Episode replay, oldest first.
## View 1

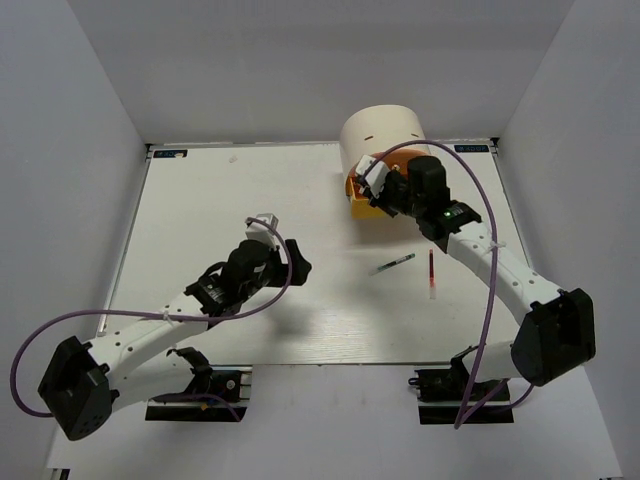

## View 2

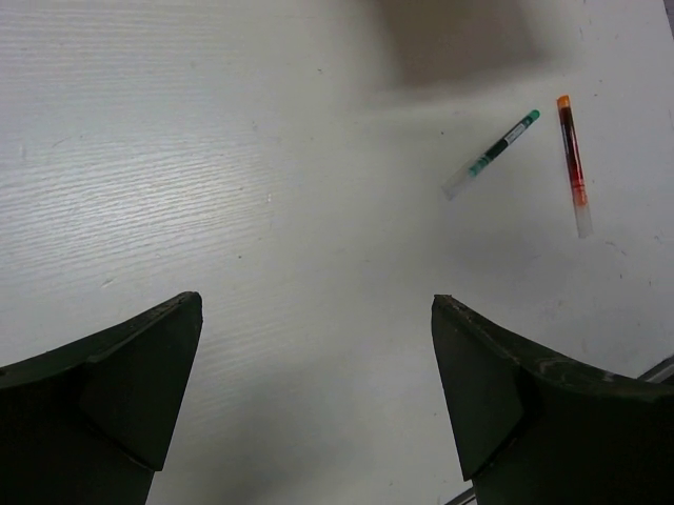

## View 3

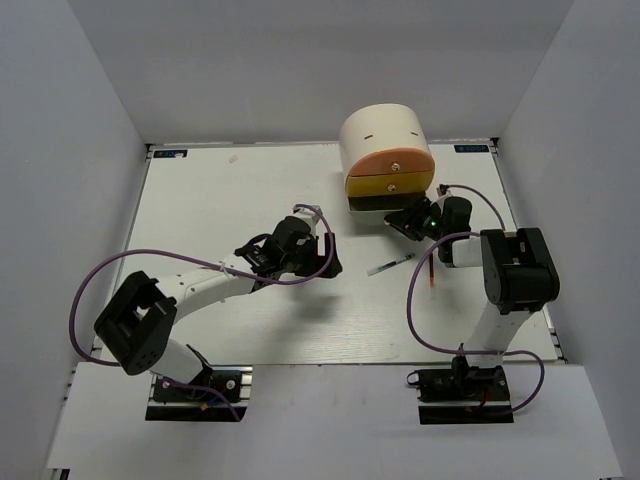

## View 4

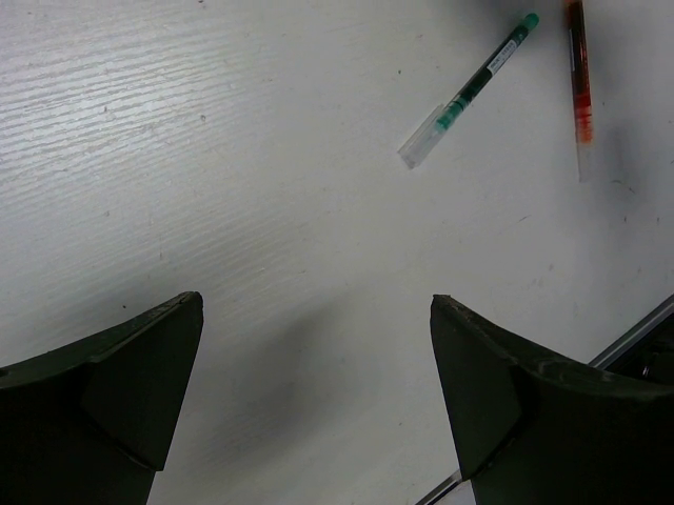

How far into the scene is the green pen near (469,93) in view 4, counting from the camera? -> 0.262 m.
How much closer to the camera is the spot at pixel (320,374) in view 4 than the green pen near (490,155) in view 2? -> 0.110 m.
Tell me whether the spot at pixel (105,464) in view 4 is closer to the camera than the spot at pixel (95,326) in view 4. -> Yes.
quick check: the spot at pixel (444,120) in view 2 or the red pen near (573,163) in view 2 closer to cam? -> The spot at pixel (444,120) in view 2.
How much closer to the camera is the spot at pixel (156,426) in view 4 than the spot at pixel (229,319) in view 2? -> 0.147 m.
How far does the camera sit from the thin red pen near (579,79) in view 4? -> 0.307 m.
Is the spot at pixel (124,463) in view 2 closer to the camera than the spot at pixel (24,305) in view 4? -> Yes.
